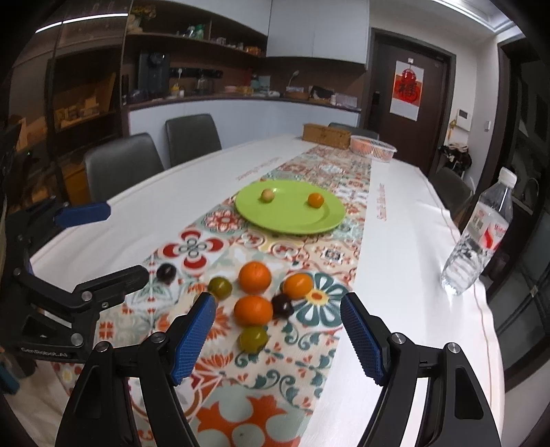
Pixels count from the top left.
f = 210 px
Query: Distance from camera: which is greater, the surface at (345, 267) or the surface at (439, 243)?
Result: The surface at (439, 243).
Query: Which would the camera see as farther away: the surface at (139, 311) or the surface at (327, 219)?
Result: The surface at (327, 219).
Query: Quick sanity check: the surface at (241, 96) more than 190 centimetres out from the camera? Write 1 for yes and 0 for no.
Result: 0
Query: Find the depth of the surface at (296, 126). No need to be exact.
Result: 191 centimetres.
